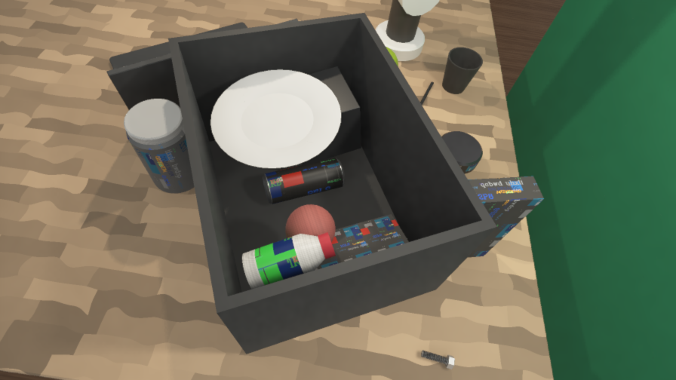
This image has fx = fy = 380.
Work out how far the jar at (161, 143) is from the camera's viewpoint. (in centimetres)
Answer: 54.4
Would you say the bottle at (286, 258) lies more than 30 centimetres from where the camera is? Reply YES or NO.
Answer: YES.
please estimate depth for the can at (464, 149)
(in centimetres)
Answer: 71.2
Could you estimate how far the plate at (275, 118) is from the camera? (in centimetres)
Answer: 55.9
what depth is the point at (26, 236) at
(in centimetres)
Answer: 58.8
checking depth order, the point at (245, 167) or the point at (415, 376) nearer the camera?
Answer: point at (415, 376)
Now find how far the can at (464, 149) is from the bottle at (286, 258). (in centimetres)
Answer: 43.8
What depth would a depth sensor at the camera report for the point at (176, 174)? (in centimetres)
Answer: 60.3
